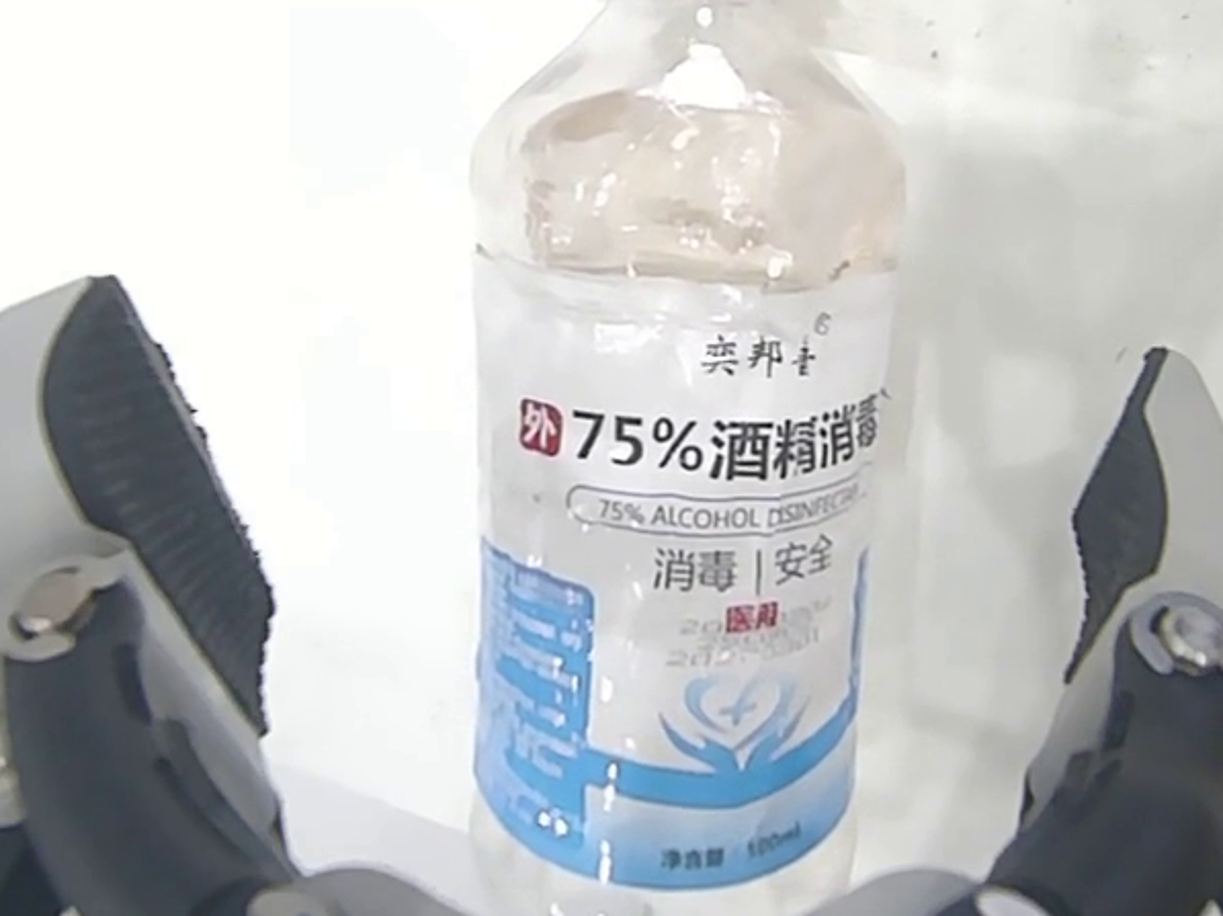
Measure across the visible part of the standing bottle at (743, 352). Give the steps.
True size ≈ 6.1 cm
Opposite edges: (474, 354), (894, 352)
Size in the image = √((894 − 474)² + (354 − 352)²) = 420 px
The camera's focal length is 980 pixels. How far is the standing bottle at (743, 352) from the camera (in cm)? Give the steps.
Depth = focal length × true size / size in the image = 980 × 6.1 / 420 = 14.2 cm
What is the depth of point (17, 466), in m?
0.09
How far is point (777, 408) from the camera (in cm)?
12.9
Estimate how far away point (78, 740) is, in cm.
7.7
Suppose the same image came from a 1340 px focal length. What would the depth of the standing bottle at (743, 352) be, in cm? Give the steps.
Depth = focal length × true size / size in the image = 1340 × 6.1 / 420 = 19.5 cm
